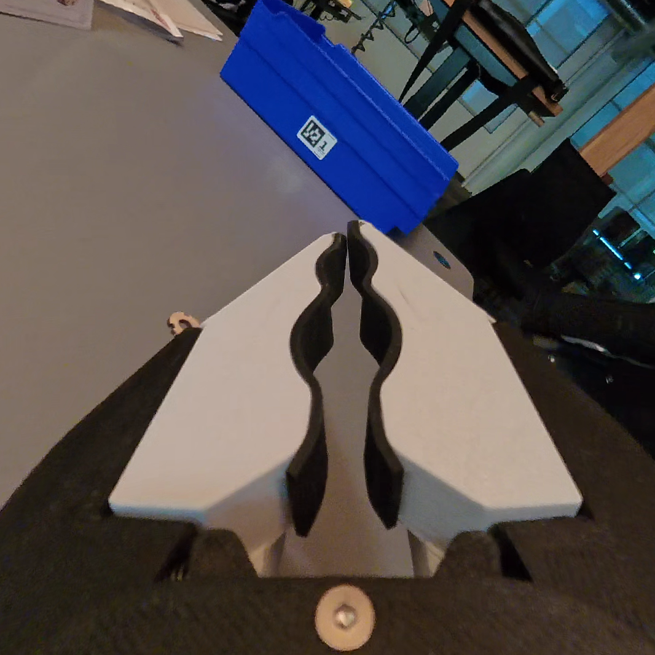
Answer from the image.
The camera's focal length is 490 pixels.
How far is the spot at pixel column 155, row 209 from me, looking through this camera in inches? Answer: About 12.0 in
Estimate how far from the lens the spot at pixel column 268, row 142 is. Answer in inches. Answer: About 20.4 in
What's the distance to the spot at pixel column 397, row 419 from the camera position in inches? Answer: About 3.1 in
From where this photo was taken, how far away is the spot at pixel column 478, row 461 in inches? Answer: About 2.8 in
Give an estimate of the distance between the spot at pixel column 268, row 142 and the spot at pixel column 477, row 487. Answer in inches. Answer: About 20.0 in
